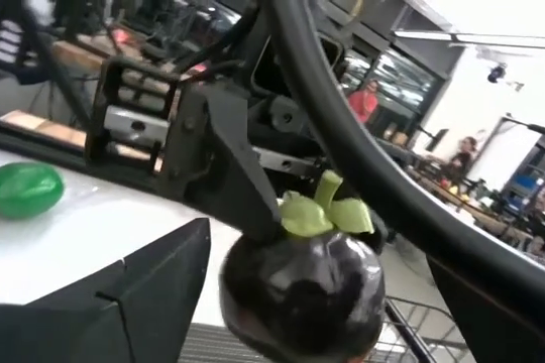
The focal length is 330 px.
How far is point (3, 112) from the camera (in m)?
0.591
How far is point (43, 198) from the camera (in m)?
0.395
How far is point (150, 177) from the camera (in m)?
0.176
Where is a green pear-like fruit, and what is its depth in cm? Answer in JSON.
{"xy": [23, 187], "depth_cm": 37.8}
